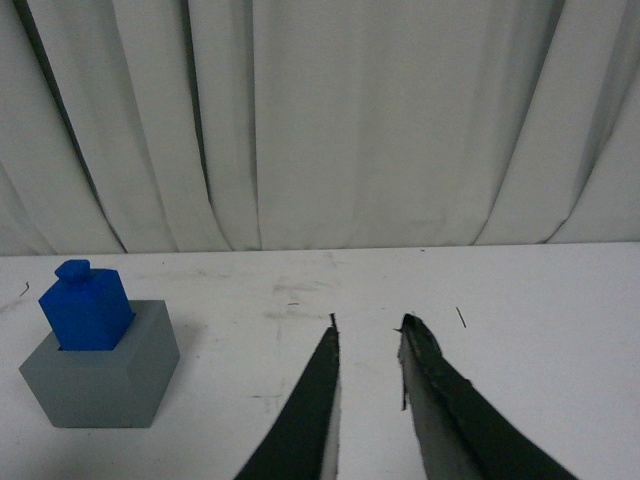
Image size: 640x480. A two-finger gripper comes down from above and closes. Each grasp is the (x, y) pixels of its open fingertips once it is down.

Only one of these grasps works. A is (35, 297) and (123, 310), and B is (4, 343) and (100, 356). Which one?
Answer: A

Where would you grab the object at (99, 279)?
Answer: [[28, 301], [134, 296]]

